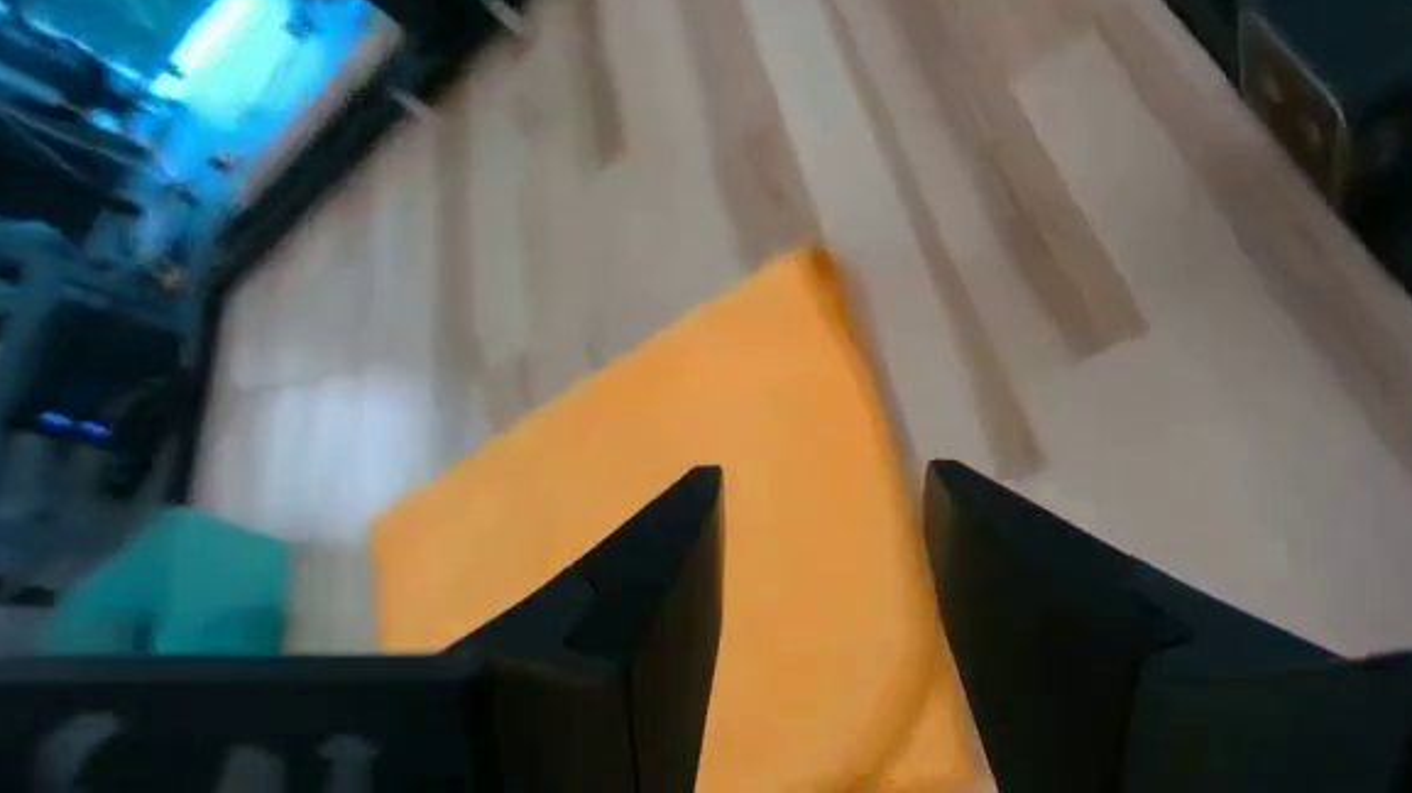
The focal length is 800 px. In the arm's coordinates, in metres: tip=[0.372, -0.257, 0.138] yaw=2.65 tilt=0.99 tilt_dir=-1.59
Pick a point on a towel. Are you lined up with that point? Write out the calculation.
Towel: pixel (789, 451)
Going straight down, the gripper lands at: (1090, 634)
Error right in the picture ≈ -0.094 m
Error up in the picture ≈ 0.074 m
Picture right, in the arm's axes = (cos(yaw), sin(yaw)) = (cos(2.65), sin(2.65)) = (-0.882, 0.472)
Picture up, in the arm's axes = (-sin(yaw), cos(yaw)) = (-0.472, -0.882)
Move = error right × picture right + error up × picture up = -0.094 × (-0.882, 0.472) + 0.074 × (-0.472, -0.882) = (0.048, -0.110) m
Target = tip + move = (0.372, -0.257) + (0.048, -0.110) = (0.420, -0.367) m
Length of the move = √(0.048² + (-0.110)²) = 0.120 m
Lined up (within 0.02 m)? 0.120 ≥ 0.02, so no
